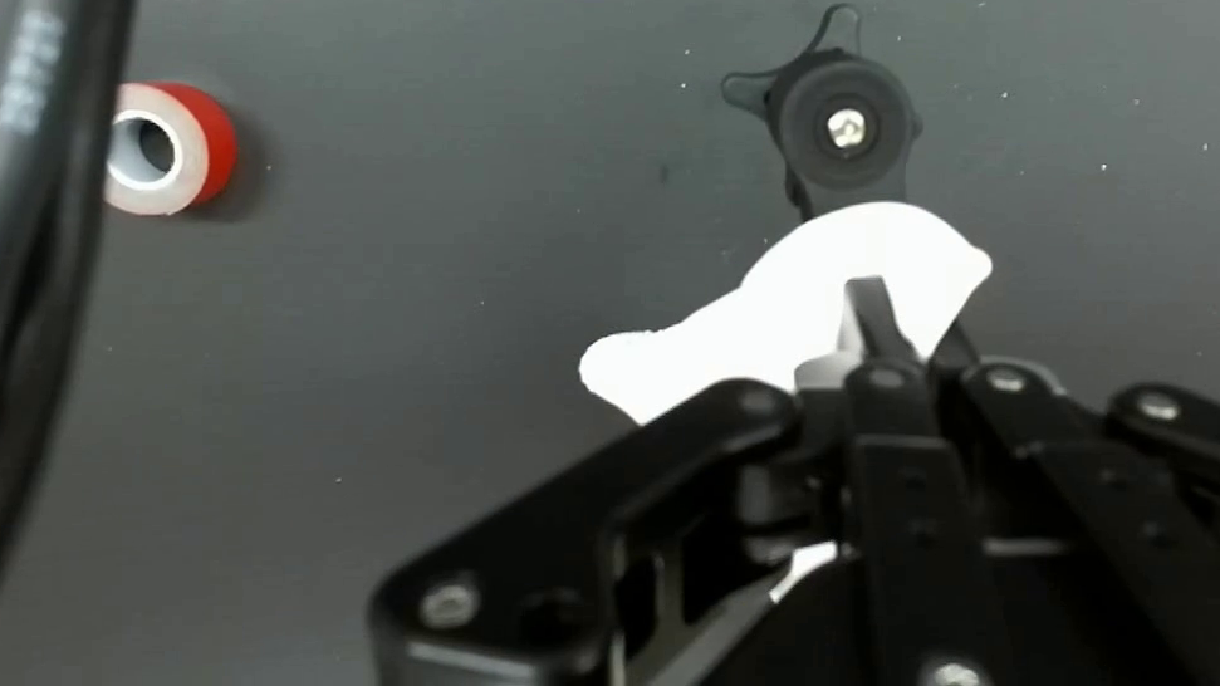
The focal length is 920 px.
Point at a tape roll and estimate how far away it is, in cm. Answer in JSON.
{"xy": [168, 175], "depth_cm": 36.6}
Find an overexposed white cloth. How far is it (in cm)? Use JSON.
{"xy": [945, 269], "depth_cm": 15.9}
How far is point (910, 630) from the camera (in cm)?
7.3
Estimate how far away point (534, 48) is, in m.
0.383
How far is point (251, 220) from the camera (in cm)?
39.4
